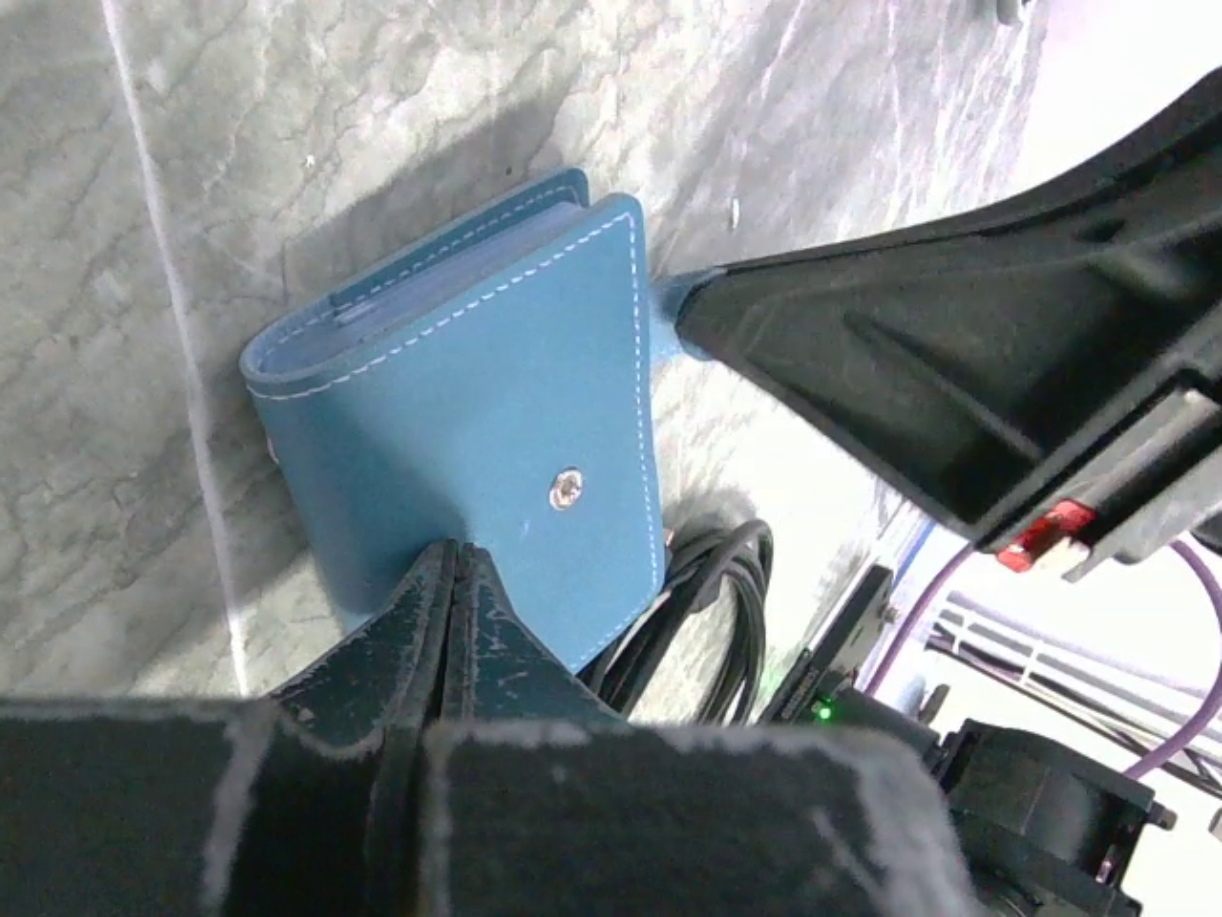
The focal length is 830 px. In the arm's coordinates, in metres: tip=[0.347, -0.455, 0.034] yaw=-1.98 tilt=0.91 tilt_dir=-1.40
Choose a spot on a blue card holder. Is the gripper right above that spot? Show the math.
Blue card holder: pixel (451, 383)
Where the gripper would land: (390, 524)
Error right in the image ≈ -0.003 m
Error up in the image ≈ 0.036 m
Image right, in the arm's axes = (cos(yaw), sin(yaw)) = (cos(-1.98), sin(-1.98)) = (-0.398, -0.917)
Image up, in the arm's axes = (-sin(yaw), cos(yaw)) = (0.917, -0.398)
Move = error right · image right + error up · image up = -0.003 · (-0.398, -0.917) + 0.036 · (0.917, -0.398) = (0.034, -0.012) m
Goal = tip + move = (0.347, -0.455) + (0.034, -0.012) = (0.381, -0.467) m
Length of the move = √(0.034² + (-0.012)²) = 0.036 m
Lined up (within 0.02 m)? 0.036 ≥ 0.02, so no
